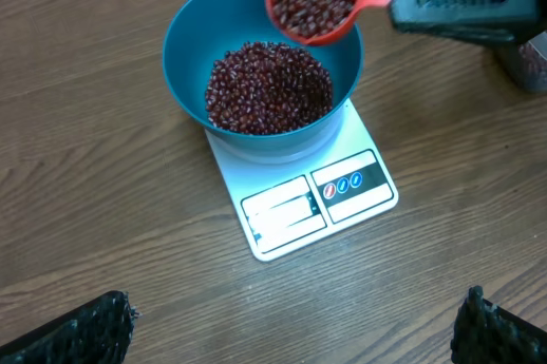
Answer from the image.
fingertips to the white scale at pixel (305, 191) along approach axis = 226 millimetres
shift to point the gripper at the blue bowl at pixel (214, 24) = Left by 80 millimetres; up by 71 millimetres
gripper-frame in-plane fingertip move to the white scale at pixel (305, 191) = Right by 7 millimetres; down by 74 millimetres
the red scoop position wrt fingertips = Right by 21 millimetres; up by 63 millimetres; forward by 175 millimetres
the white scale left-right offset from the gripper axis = Right by 7 millimetres
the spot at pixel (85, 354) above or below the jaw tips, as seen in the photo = Below
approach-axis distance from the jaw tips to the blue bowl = 291 millimetres
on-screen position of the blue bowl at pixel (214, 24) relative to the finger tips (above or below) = Above
